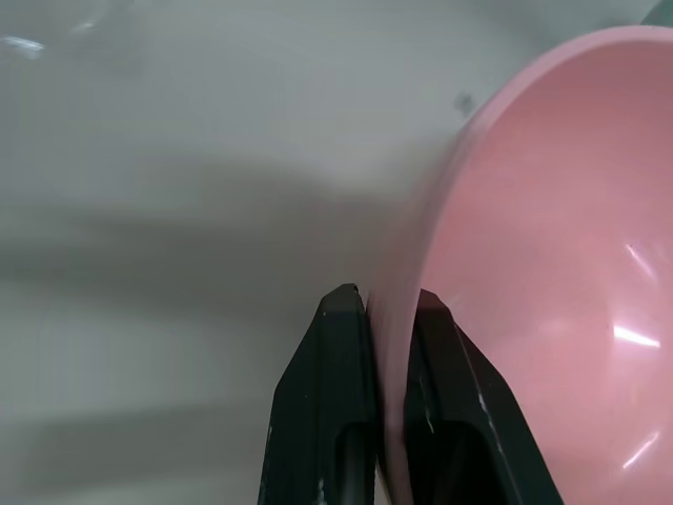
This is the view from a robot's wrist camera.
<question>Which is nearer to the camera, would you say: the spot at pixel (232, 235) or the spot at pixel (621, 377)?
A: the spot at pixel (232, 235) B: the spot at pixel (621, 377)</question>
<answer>A</answer>
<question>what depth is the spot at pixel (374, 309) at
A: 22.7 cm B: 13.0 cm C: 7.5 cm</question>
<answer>C</answer>
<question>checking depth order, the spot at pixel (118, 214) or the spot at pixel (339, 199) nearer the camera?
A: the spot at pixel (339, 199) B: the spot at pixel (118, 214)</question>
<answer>B</answer>
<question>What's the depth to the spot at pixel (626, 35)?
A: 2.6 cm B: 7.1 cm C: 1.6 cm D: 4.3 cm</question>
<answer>B</answer>
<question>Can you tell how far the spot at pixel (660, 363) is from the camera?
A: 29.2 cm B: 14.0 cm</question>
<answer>B</answer>
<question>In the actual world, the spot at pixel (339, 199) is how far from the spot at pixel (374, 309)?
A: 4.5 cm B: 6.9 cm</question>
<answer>B</answer>
